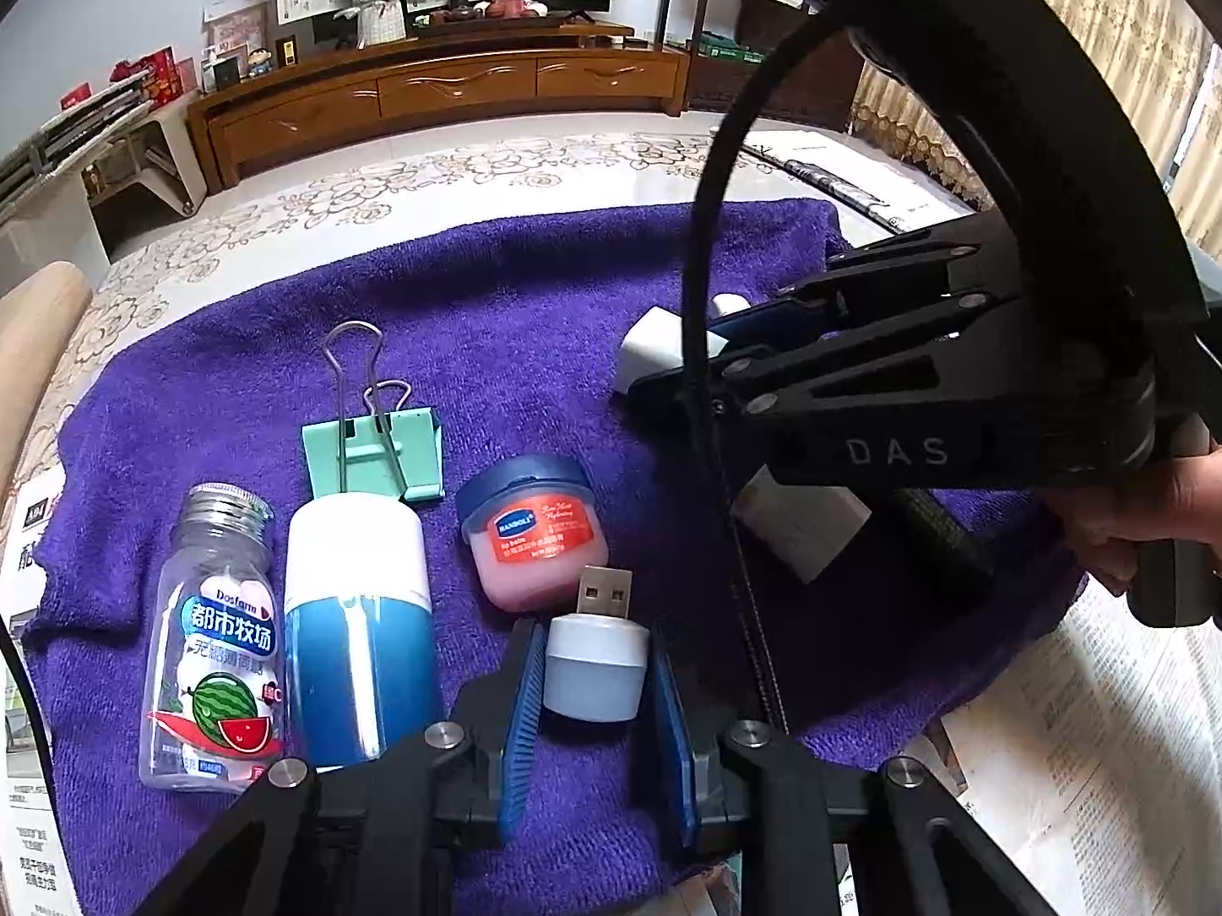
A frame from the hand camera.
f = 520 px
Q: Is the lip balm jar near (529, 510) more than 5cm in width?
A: No
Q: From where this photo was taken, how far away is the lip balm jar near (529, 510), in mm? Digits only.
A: 126
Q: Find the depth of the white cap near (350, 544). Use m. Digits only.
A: 0.102
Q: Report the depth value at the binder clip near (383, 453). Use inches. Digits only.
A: 5.5
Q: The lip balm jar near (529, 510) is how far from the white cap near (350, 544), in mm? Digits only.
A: 44
